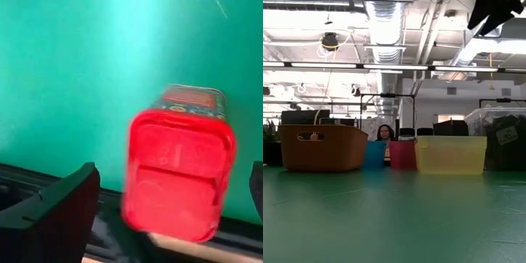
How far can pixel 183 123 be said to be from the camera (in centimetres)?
10.1

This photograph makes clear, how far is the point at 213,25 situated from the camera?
0.157 metres

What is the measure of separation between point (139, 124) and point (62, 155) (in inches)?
6.14

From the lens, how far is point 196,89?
170 mm

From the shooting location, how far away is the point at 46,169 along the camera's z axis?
0.842 ft

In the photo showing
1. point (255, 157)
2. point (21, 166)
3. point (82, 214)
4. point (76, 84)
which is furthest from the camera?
point (21, 166)

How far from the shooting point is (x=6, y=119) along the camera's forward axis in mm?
247

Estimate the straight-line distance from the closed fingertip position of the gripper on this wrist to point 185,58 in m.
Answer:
0.098

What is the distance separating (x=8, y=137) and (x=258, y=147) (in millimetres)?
240

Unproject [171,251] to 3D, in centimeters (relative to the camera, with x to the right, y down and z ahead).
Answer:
(3.9, 11.9, 22.9)

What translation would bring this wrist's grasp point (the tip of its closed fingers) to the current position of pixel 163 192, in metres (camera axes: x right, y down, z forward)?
(-0.004, 0.010, 0.008)

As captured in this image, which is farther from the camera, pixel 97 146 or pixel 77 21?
pixel 97 146

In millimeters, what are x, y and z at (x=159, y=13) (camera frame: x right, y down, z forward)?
(20, -83, 165)

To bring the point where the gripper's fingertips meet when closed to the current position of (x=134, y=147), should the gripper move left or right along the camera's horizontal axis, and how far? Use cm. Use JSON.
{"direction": "left", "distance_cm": 1.8}

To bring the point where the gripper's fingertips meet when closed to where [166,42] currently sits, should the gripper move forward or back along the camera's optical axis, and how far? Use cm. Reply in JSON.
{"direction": "forward", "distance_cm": 6.3}

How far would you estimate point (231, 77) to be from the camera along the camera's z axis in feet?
0.542

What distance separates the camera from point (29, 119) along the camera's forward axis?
0.238 meters

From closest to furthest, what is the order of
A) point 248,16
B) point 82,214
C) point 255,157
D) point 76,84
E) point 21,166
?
1. point 82,214
2. point 248,16
3. point 255,157
4. point 76,84
5. point 21,166

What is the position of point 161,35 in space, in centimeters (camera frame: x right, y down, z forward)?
(2.2, -6.9, 17.0)

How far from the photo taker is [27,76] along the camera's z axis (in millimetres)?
220

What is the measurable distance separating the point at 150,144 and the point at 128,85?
0.095 m

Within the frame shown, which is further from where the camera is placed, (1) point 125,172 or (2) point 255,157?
(1) point 125,172

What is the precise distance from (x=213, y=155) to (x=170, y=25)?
107 millimetres

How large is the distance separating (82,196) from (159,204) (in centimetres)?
4.9

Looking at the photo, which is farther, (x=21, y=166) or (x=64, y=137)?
(x=21, y=166)

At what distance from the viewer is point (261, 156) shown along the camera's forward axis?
179 mm

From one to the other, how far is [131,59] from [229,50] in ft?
0.239
